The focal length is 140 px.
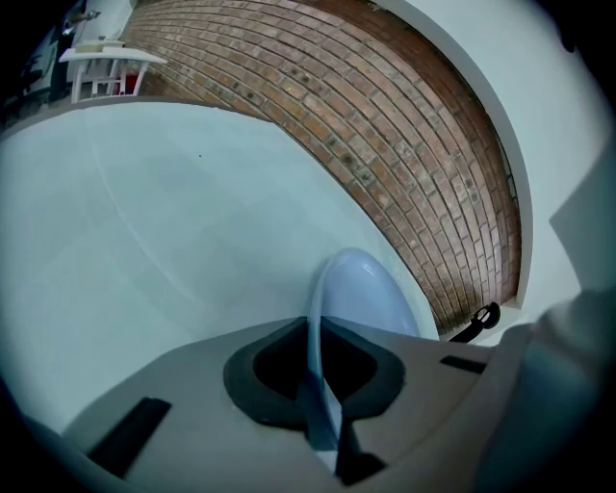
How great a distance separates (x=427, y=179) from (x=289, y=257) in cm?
62.4

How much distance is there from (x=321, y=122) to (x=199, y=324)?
2.085 ft

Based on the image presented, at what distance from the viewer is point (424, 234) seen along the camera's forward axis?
0.55 meters

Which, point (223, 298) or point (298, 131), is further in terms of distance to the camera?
point (298, 131)

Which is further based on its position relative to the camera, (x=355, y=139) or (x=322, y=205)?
(x=355, y=139)

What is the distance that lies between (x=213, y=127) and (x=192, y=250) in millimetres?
231

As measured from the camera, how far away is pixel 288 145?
0.37m

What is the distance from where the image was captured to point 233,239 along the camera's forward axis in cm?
11.2

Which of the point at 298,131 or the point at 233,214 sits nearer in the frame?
the point at 233,214

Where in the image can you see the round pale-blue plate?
(364, 298)

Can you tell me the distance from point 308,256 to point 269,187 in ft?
0.36

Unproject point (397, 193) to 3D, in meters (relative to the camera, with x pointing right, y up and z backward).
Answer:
(0.351, 0.210, -0.503)

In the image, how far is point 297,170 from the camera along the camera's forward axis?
11.79 inches

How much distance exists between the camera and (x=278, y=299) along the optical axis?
0.373 feet

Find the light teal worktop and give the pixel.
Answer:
(143, 221)

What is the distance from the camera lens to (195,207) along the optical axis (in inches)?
3.93

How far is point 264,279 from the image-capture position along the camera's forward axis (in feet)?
0.37

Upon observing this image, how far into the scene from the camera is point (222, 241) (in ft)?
0.34

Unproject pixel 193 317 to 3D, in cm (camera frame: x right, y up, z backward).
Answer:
(-6.6, -4.1, -6.5)
